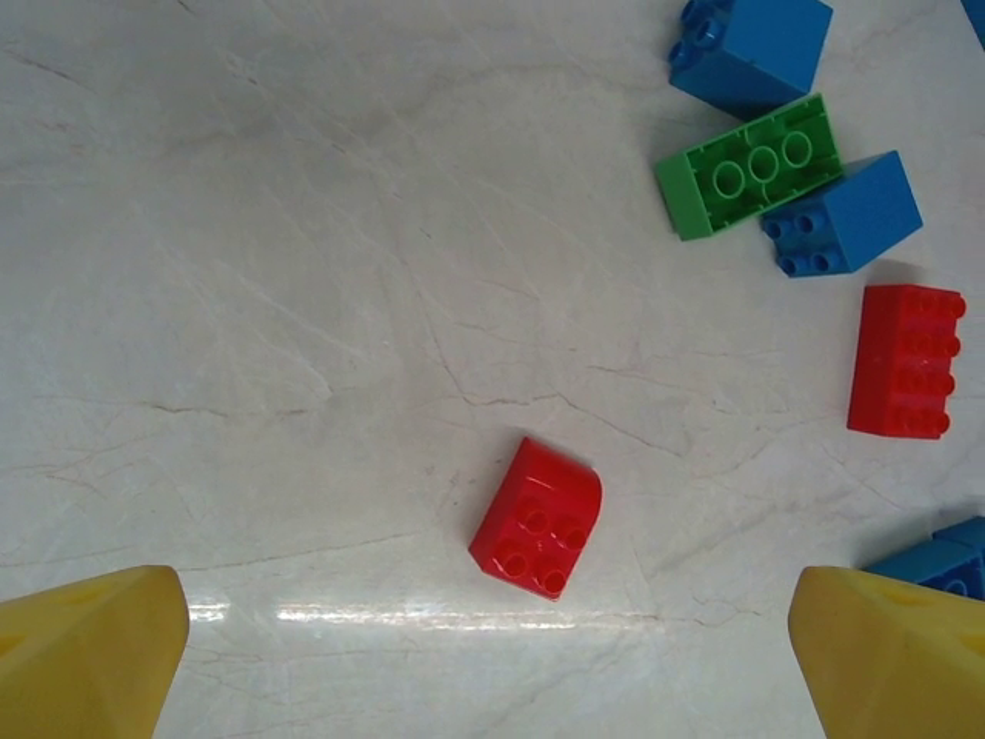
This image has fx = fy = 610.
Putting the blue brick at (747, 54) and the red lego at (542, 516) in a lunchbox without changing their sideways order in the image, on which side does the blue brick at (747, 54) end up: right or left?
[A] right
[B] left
[A]
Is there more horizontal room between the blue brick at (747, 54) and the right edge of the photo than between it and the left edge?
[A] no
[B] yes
[A]
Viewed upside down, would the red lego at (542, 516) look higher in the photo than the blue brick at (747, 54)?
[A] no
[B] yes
[B]
